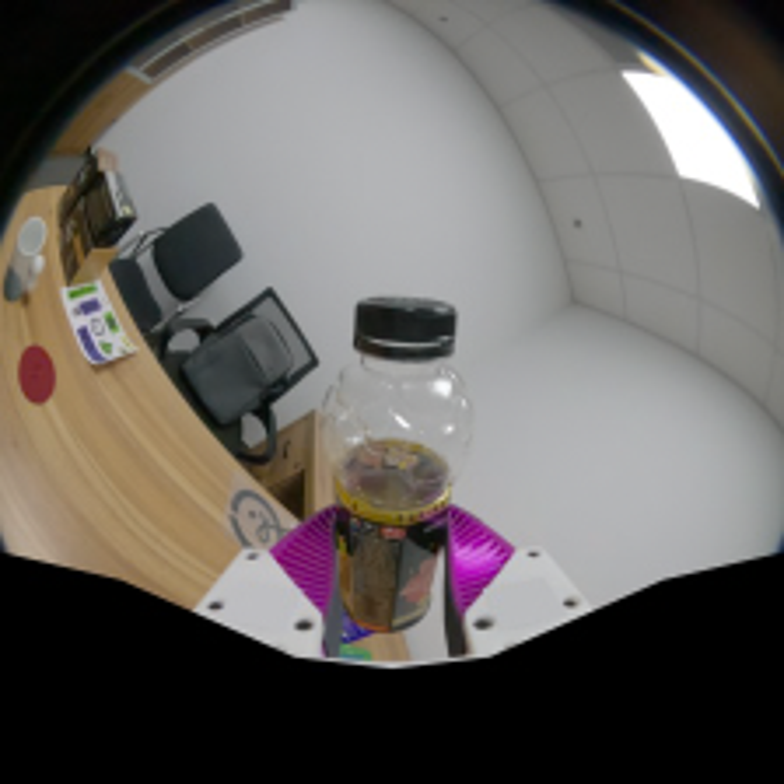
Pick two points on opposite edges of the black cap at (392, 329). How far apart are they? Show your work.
Physical span ≈ 3.2 cm
Edge pixels: (355, 329), (453, 329)
Apparent span = 453 − 355 = 98 px
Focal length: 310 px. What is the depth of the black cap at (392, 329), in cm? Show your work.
Distance = focal length × physical span / apparent span = 310 × 3.2 / 98 = 10.1 cm
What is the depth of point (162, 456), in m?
0.400
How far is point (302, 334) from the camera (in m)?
1.330
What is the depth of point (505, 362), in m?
1.819
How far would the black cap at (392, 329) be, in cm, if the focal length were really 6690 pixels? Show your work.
Distance = focal length × physical span / apparent span = 6690 × 3.2 / 98 = 218.4 cm
